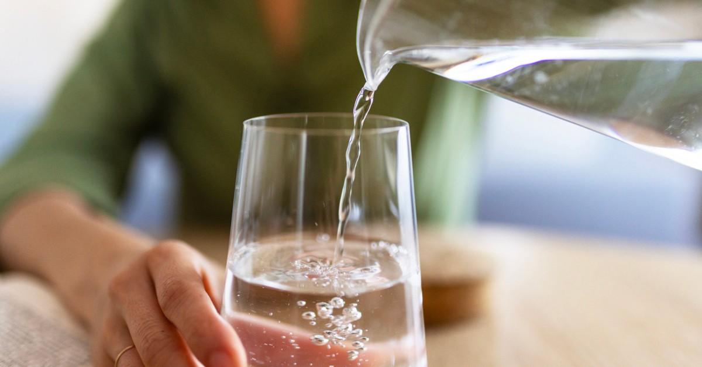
[request] I wonder if the spot at column 661, row 80 is further away from the camera than the glass rim. Reply YES or NO.
[reply] NO
[request] How far back from the lens is the spot at column 408, row 286? Measure in inches.
[reply] 15.0 inches
[request] Let me check the distance from the glass rim at column 323, row 129 to the spot at column 248, row 209. Measure in inches.
[reply] 1.9 inches
[request] how far away is the spot at column 423, row 0 from the camera in this shot
Measure in inches.
[reply] 13.7 inches
[request] How far into the scene is the spot at column 248, row 209, counting from the camera? Measure in inches.
[reply] 15.1 inches
